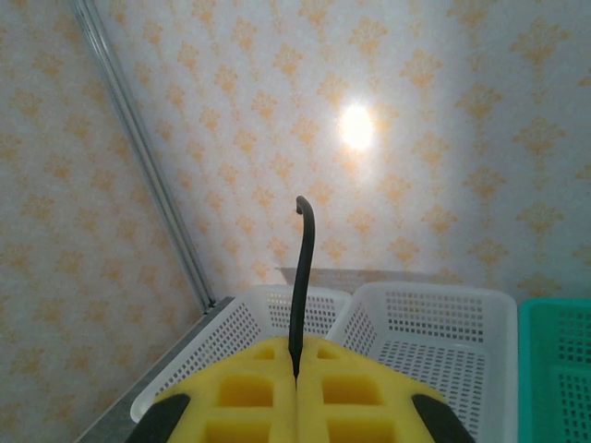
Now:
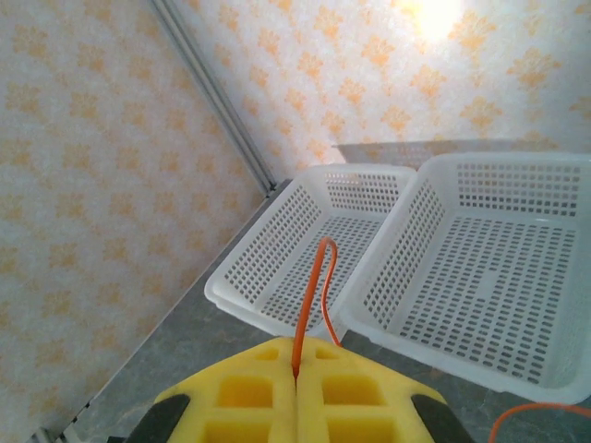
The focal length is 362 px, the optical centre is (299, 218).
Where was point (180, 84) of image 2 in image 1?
[138, 198]
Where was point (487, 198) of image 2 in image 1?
[411, 324]
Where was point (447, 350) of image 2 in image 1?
out of view
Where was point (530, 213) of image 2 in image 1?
[448, 338]
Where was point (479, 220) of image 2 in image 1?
[406, 343]
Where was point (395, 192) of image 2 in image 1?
[332, 314]
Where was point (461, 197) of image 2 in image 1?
[390, 321]
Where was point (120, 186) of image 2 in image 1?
[53, 290]
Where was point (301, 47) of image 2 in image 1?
[256, 181]
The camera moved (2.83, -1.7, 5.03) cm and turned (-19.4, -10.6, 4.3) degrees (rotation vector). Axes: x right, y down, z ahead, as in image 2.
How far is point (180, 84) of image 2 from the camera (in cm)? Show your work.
Same point in image 1: (138, 198)
Lens distortion: small
Without the rotation = (138, 198) rotated by (19.4, 10.6, -4.3) degrees = (199, 83)
Disparity in x = 199 - 180 = 19 px
Pixels from centre = 199 - 299 = -100 px
Depth = (focal length * move right - pixels from centre * move ahead) / disparity = (362 * 2.83 - (-100) * 5.03) / 19 = (1024.46 - (-503)) / 19 = 1527.46 / 19 = 80.4 cm
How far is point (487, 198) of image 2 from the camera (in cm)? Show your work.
Same point in image 1: (411, 324)
Lens distortion: small
Without the rotation = (411, 324) rotated by (19.4, 10.6, -4.3) degrees = (488, 190)
Disparity in y = 190 - 198 = -8 px, too small to triangulate
Depth by eye ~ 58.8 cm
